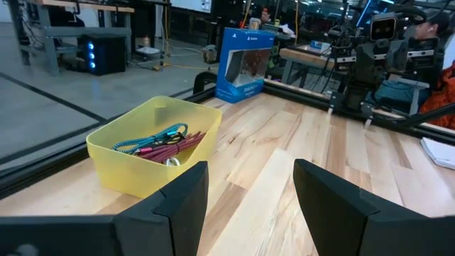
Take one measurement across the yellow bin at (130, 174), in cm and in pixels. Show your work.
True span ≈ 21.2 cm
Edge pixels: (99, 176), (216, 109)
Apparent span = √((216 - 99)² + (176 - 109)²) = 135 px
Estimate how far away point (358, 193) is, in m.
0.070
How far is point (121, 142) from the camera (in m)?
0.320
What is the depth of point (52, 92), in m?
2.357
